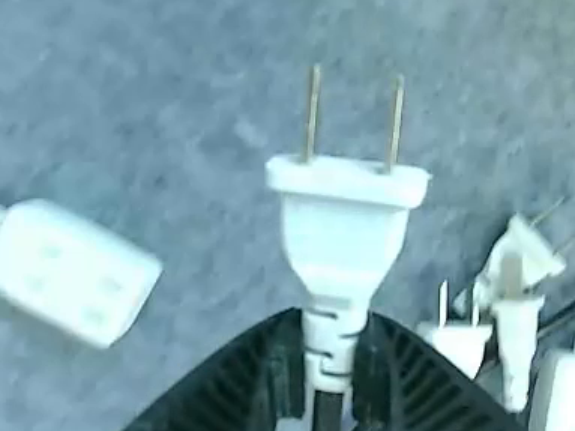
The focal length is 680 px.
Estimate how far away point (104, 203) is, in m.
0.239
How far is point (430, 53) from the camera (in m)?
0.239
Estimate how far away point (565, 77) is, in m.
0.242
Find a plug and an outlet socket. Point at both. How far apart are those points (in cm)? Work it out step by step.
Plug: pixel (338, 212), depth ~ 11.6 cm
Outlet socket: pixel (68, 275), depth ~ 23.5 cm
Difference in the image plane ~ 10.3 cm
Depth difference = 23.5 - 11.6 = 11.9 cm
Total distance = sqrt(difference in the image plane**2 + depth difference**2) = sqrt(10.3**2 + 11.9**2) = 15.7 cm
